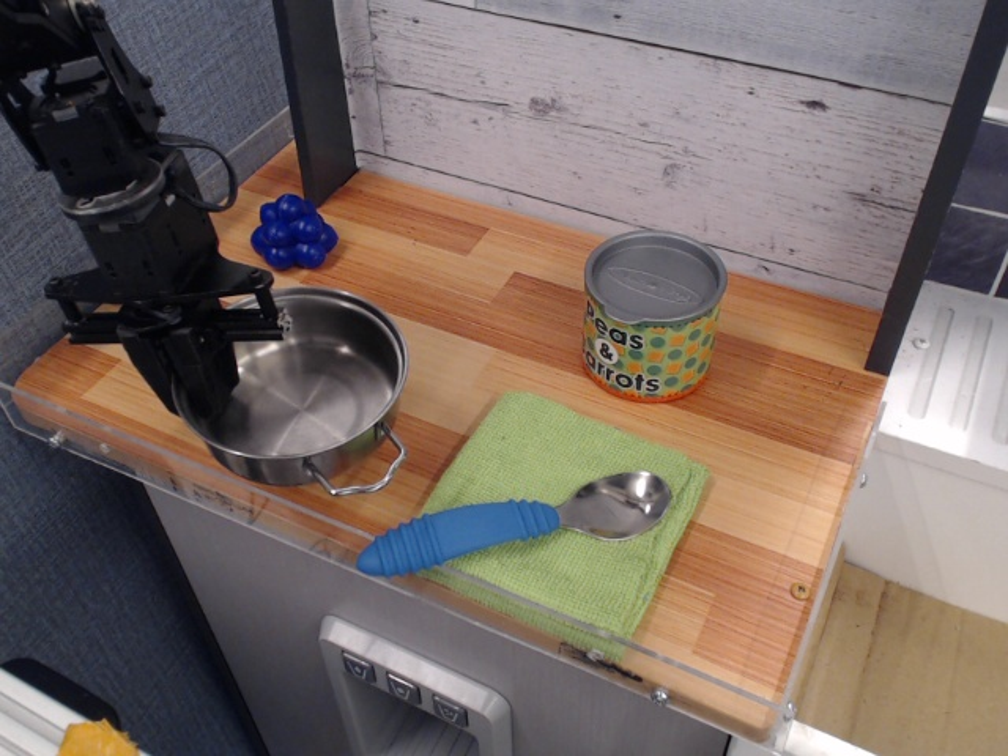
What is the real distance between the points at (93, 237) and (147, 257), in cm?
2.2
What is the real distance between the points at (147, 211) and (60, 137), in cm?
3.9
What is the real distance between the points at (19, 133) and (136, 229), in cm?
5.1
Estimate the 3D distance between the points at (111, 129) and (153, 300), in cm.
7.0
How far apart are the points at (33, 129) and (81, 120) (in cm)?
1.7
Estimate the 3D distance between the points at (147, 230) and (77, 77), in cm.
6.4
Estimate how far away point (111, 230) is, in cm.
36.8
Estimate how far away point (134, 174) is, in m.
0.36
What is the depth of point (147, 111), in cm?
36.4
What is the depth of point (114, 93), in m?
0.35
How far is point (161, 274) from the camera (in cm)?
37.8
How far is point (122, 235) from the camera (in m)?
0.37
